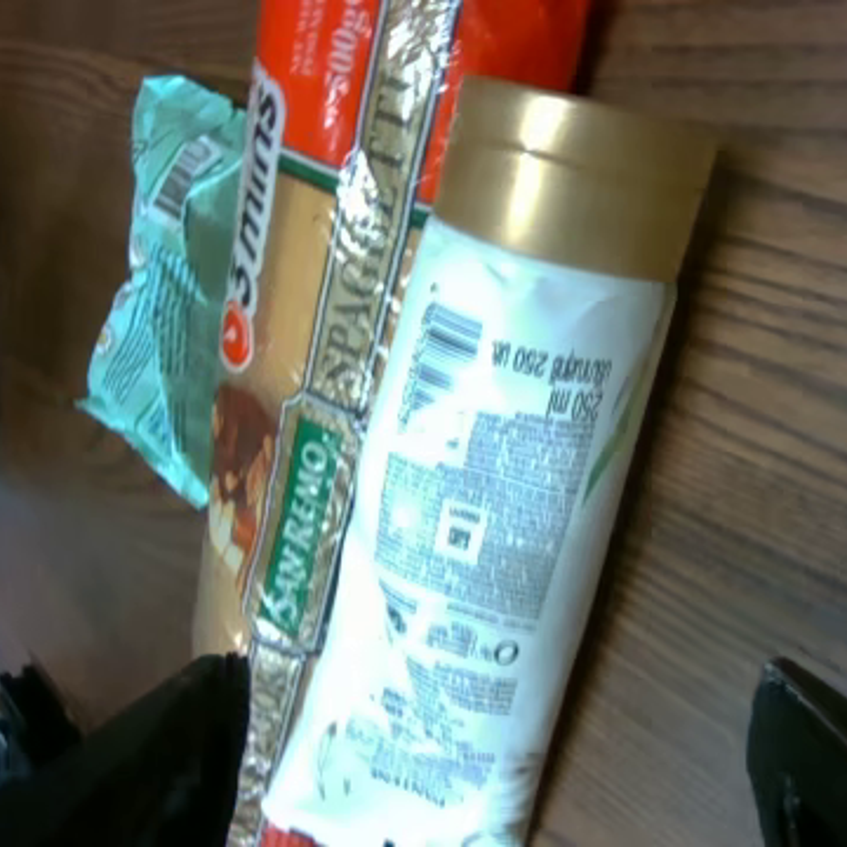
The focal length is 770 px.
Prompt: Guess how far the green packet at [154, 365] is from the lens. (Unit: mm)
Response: 257

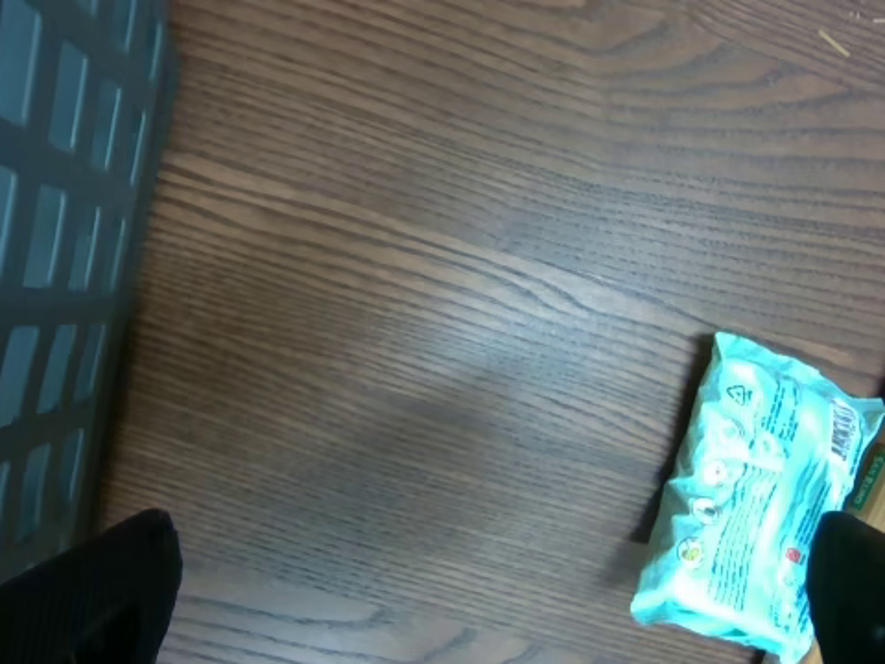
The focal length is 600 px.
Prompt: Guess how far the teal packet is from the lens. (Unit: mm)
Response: 249

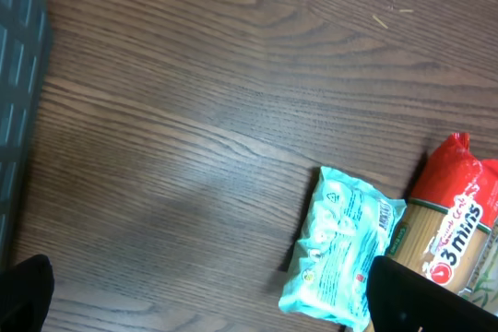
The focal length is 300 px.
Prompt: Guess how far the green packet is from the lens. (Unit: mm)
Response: 249

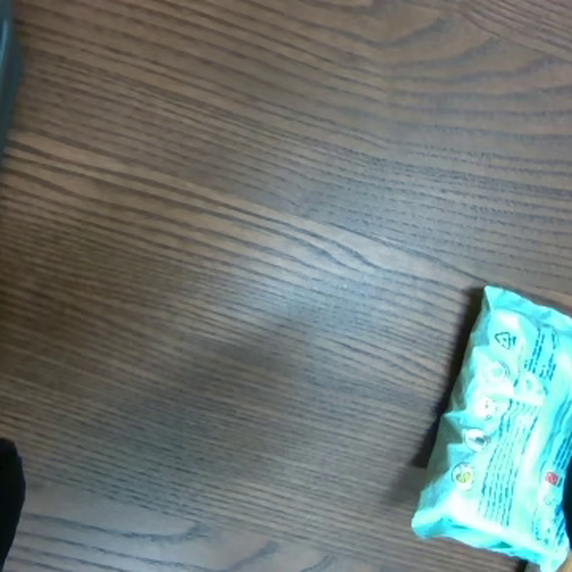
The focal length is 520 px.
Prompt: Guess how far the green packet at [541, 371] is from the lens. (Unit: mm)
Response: 249

